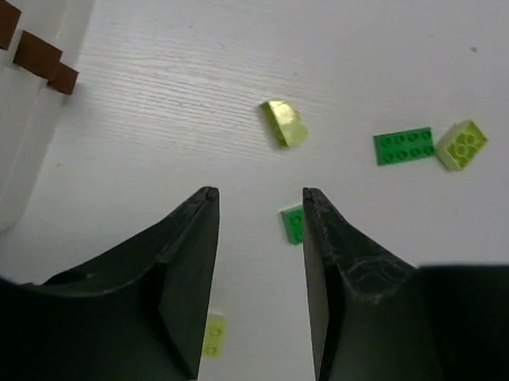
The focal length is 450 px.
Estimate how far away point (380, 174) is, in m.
0.460
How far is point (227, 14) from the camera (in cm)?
42.5
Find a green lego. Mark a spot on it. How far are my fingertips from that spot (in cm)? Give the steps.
Where the fingertips would meet: at (259, 196), depth ≈ 14.9 cm
Green lego: at (411, 145), depth ≈ 46.0 cm
Ahead = object depth - fingertip depth = 46.0 - 14.9 = 31.1 cm
Right of the fingertips ≈ 14.6 cm
Down from the fingertips ≈ -1.8 cm
Total distance = √(ahead² + right² + down²) = √(31.1² + 14.6² + (-1.8)²) = 34.4 cm
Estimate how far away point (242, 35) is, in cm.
42.8
